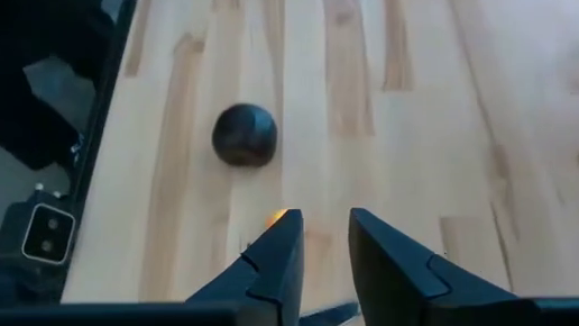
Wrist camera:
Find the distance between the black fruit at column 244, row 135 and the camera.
around 30.1 centimetres

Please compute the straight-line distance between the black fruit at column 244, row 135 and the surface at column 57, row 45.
around 114.4 centimetres

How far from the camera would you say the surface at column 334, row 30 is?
around 39.9 centimetres

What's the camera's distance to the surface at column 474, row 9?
around 38.8 centimetres

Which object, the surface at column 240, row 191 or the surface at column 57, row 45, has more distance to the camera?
the surface at column 57, row 45

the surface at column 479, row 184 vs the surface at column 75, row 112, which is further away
the surface at column 75, row 112

